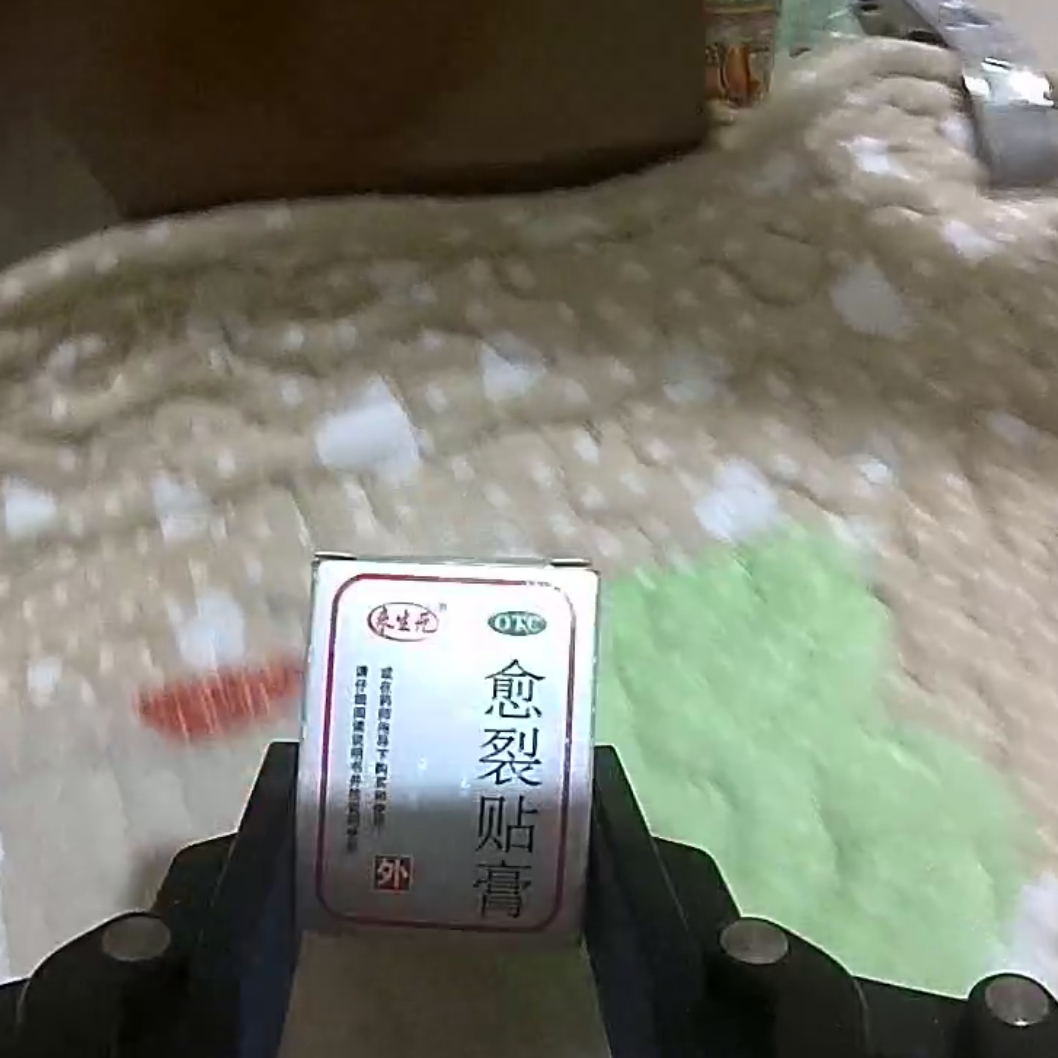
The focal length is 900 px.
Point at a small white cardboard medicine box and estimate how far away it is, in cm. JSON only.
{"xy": [451, 750], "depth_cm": 9.8}
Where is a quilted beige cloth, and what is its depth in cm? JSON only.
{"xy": [742, 437], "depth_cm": 14.7}
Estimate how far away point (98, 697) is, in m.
0.160
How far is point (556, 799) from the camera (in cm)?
9.6
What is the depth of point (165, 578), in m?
0.163
